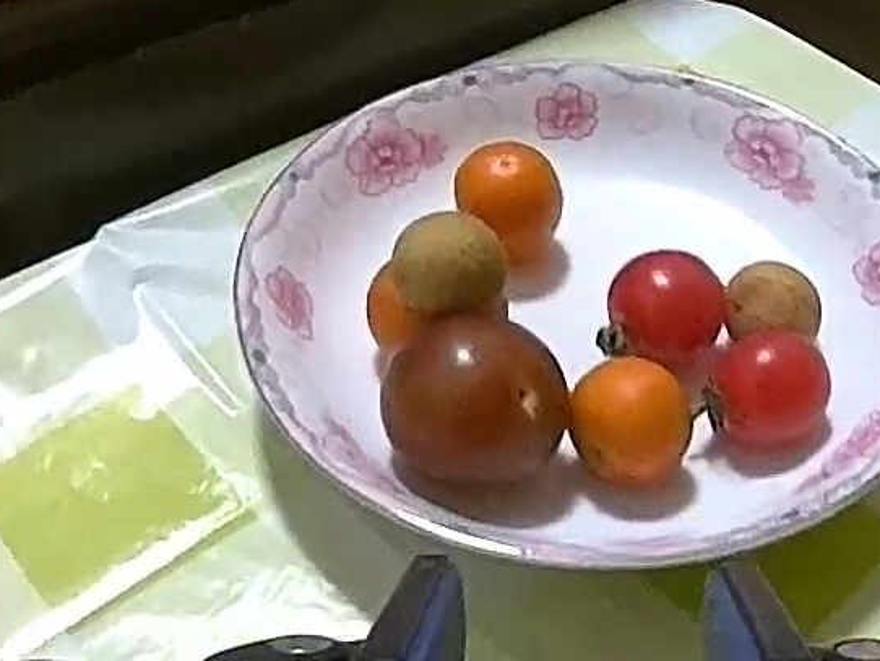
Input: Someone meant to say 'the right one' of the orange located at <507, 181> and the red tomato located at <768, 385>, as the camera sees them, but said 'the left one' by mistake. Which did they intend, the orange located at <507, 181> or the red tomato located at <768, 385>?
Options: the red tomato | the orange
Output: the red tomato
Input: Seen by the camera, which item is not farther left, the red tomato located at <768, 385> or the orange located at <507, 181>?
Options: the red tomato | the orange
Output: the red tomato
Input: If the photo were flipped upside down, which of the red tomato located at <768, 385> or the orange located at <507, 181> would end up nearer the bottom edge?
Options: the orange | the red tomato
Output: the orange
Input: Was the camera aimed too far left to have the white floral bowl located at <669, 158> centred?
Options: yes | no
Output: yes
Input: Is the white floral bowl located at <669, 158> closer to the image's right edge than to its left edge?
Options: yes | no
Output: yes
